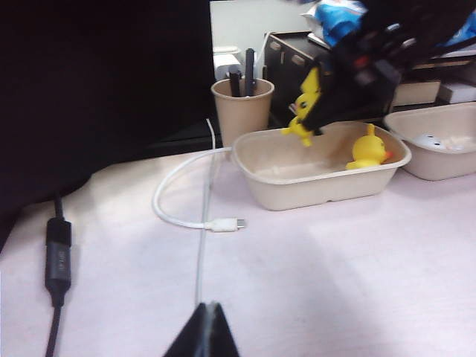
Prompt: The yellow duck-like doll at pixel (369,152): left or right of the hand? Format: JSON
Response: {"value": "right"}

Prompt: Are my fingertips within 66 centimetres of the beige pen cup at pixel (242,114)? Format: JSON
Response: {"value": true}

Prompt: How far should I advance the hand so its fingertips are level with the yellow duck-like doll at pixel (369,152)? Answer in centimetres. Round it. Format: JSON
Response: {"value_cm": 27}

